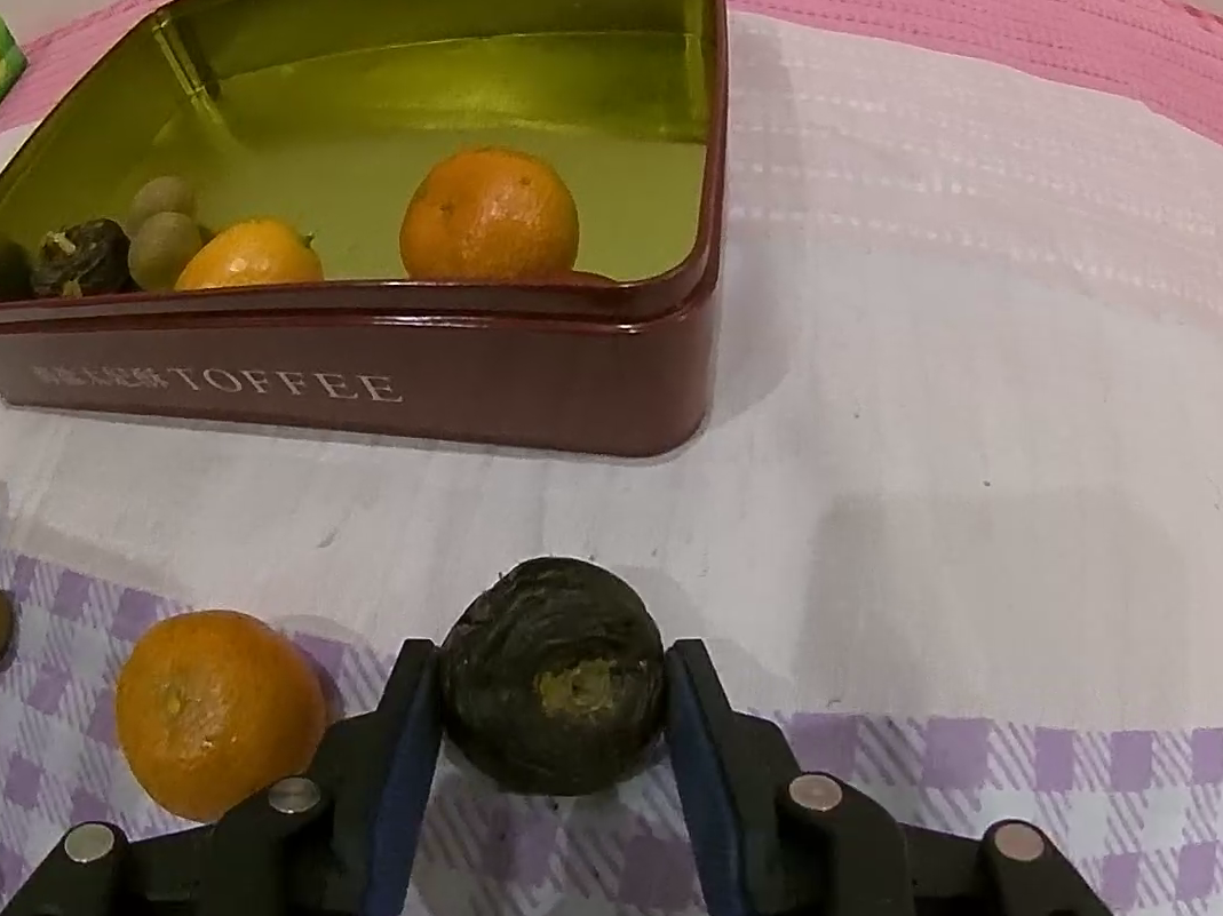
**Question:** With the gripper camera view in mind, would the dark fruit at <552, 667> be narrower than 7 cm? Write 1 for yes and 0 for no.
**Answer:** 1

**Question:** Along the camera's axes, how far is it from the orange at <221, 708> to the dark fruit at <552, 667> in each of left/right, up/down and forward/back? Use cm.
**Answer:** Right: 5.5 cm, up: 1.0 cm, forward: 0.1 cm.

